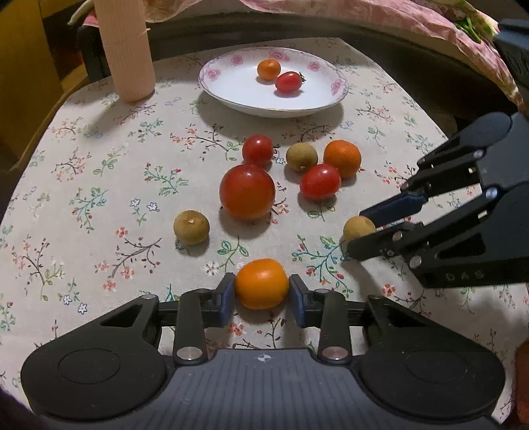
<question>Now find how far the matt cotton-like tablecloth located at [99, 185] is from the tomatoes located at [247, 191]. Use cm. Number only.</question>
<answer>15.6</answer>
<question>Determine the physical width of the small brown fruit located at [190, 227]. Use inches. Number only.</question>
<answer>1.0</answer>
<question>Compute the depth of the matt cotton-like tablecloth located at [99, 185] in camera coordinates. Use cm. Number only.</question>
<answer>20.3</answer>
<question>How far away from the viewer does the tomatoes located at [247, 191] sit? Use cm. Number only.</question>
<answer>17.0</answer>
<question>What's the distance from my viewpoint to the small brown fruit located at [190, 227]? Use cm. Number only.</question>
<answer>16.6</answer>
